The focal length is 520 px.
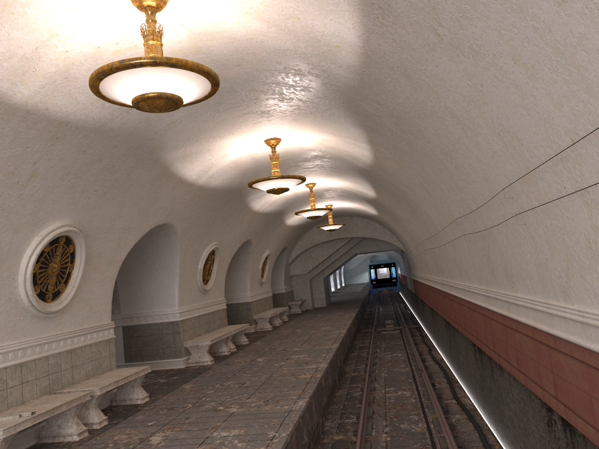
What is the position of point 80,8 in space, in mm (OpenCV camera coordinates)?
(-1755, -1732, 4156)

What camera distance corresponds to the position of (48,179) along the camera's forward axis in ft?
19.5

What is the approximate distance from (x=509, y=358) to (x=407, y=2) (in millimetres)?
4213

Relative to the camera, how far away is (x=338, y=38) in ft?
14.8

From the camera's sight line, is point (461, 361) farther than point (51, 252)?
Yes

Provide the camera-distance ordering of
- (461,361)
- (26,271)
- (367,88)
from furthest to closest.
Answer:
(461,361)
(26,271)
(367,88)

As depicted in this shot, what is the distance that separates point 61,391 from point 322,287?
19323 millimetres

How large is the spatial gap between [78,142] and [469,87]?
4.37m

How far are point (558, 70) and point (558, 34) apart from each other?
0.24 meters

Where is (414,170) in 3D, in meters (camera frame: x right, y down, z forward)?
(1.68, -0.79, 7.60)

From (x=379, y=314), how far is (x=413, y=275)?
8293mm

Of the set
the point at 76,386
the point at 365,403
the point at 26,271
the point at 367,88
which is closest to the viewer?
the point at 367,88

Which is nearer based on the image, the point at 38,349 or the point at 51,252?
the point at 38,349

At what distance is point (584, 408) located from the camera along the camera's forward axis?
3652 millimetres

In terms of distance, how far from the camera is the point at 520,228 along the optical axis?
4.38m

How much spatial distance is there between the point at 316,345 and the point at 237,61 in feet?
26.1

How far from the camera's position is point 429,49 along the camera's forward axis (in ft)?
12.0

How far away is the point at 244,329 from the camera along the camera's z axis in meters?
13.7

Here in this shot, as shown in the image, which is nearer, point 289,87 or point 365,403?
point 289,87

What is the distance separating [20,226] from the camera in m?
5.90

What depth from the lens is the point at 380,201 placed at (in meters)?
14.5

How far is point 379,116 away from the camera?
244 inches

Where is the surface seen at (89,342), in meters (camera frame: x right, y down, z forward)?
(-3.04, 1.71, 7.53)
